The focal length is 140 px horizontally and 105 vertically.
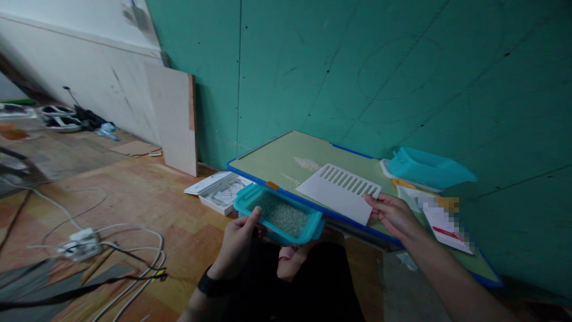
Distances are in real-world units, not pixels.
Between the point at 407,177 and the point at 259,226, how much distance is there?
506 mm

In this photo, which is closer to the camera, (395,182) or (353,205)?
(353,205)

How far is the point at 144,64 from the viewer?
2.562 ft

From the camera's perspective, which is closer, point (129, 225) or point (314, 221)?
point (314, 221)

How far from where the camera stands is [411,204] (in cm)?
39.4

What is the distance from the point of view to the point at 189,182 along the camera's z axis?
1.16m

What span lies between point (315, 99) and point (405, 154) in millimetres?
434

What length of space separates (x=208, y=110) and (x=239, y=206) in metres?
0.91

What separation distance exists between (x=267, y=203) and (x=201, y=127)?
100.4cm

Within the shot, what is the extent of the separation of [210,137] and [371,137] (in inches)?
42.26

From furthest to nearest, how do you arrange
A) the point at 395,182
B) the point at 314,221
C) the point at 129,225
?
the point at 129,225
the point at 395,182
the point at 314,221

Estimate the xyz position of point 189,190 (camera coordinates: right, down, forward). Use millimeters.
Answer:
(-733, 303, 1043)

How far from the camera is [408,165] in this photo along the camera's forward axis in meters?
0.46

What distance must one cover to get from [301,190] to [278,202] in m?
0.12

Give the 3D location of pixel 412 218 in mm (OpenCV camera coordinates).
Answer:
(226, 140, 251)

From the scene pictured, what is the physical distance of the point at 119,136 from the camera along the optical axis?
61.50 inches

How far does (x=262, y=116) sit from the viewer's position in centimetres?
73.2

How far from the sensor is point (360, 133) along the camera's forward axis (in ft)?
1.95

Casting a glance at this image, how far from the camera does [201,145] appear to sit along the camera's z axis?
1214mm

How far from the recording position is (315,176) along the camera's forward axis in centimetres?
33.8

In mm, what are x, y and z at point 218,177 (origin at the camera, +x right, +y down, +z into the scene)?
(-561, 188, 1142)

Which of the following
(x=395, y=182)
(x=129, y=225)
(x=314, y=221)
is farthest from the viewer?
(x=129, y=225)
